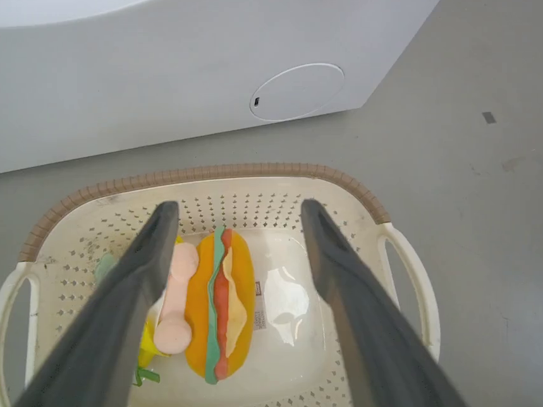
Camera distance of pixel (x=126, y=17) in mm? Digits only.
207
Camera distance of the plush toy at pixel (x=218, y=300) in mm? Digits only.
291
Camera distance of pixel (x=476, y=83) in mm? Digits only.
523
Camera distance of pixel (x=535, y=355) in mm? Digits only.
399
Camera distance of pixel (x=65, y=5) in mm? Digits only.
195
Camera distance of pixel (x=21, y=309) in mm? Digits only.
350
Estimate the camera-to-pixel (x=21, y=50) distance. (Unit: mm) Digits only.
208
